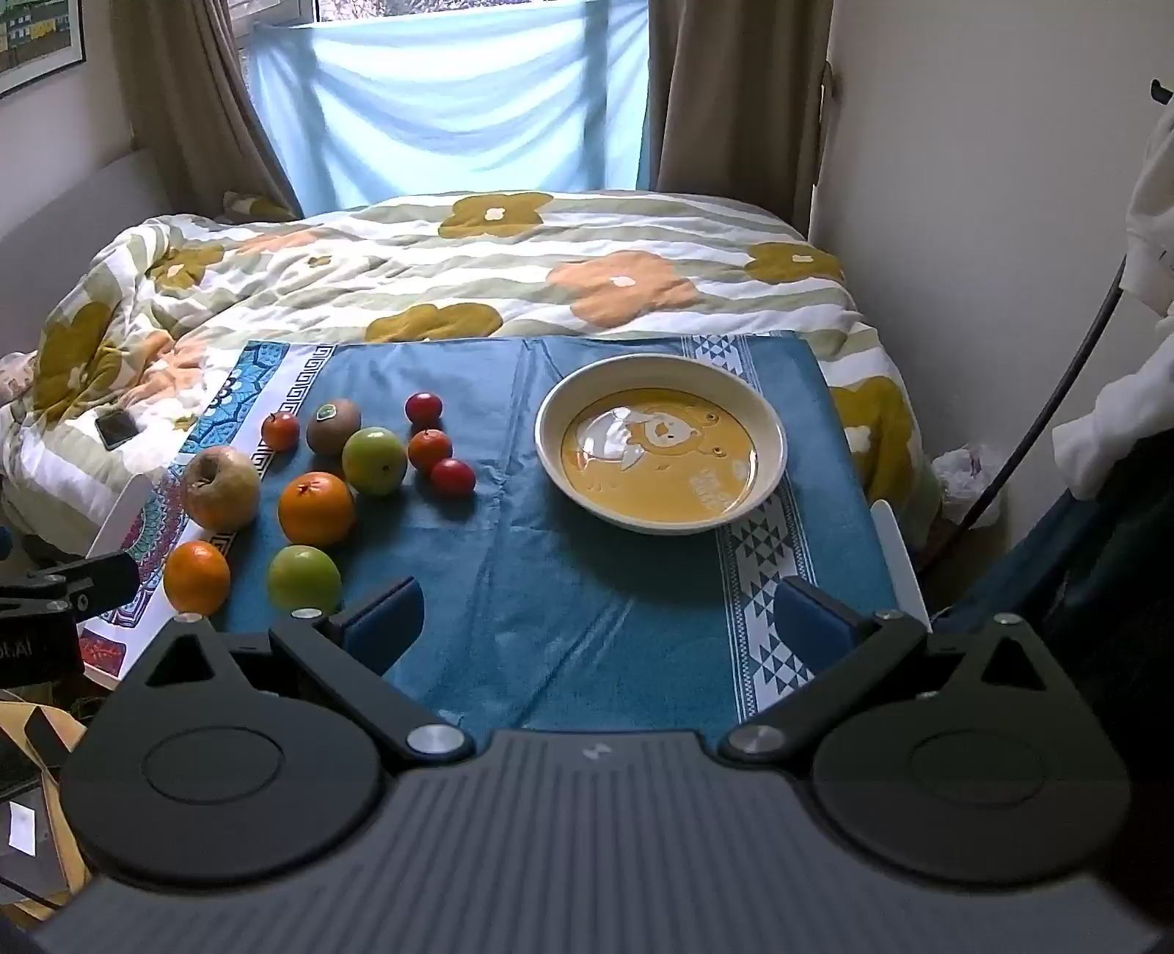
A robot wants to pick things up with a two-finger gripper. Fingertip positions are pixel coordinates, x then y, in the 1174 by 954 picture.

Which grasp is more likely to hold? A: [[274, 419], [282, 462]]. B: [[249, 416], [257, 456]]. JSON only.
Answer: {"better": "A", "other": "misses"}

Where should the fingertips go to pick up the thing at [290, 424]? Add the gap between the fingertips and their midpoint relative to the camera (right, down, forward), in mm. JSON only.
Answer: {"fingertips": [[257, 448], [307, 432]], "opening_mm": 54, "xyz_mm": [-292, -10, 456]}

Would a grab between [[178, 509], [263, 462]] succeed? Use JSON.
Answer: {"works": true}

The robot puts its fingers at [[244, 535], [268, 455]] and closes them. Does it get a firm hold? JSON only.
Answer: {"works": false, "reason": "slips"}

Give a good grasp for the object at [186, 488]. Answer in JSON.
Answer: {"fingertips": [[183, 524], [263, 462]]}

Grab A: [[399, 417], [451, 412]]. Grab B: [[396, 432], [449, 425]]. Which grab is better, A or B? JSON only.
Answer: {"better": "A", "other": "misses"}

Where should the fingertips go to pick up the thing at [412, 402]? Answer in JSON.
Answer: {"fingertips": [[395, 418], [454, 409]]}

